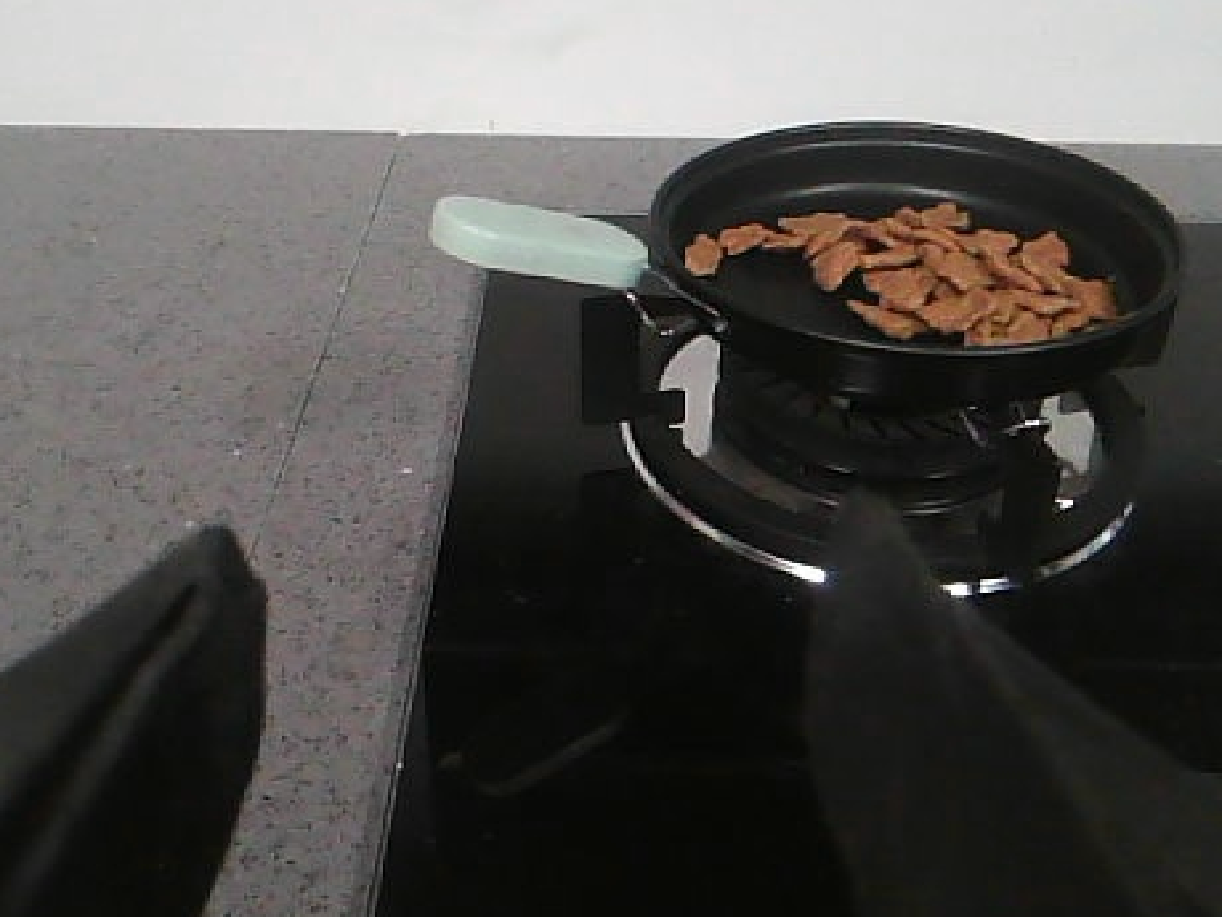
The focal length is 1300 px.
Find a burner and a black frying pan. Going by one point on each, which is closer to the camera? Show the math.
Burner: at (1016, 490), depth ≈ 37.5 cm
Black frying pan: at (862, 168), depth ≈ 48.4 cm
Compare the depths: 37.5 < 48.4
Answer: burner
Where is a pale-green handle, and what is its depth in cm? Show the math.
Location: (490, 235)
Edges: (431, 224), (646, 260)
Size in the image = √((646 − 431)² + (260 − 224)²) = 218 px
Physical size ≈ 6.3 cm
Depth = focal length × physical size / size in the image = 1300 × 6.3 / 218 = 37.6 cm
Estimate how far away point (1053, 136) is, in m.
0.694
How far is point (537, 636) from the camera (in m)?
0.382
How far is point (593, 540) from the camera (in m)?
0.418
